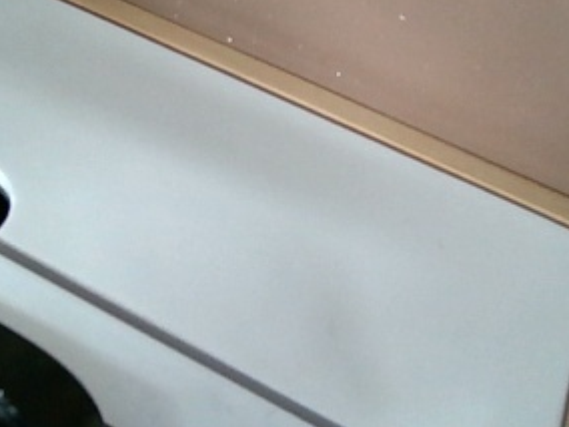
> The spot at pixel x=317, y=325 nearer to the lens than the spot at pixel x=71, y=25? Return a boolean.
True
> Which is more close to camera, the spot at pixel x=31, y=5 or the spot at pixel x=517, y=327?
The spot at pixel x=517, y=327.
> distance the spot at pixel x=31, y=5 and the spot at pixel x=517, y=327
18.2 centimetres.
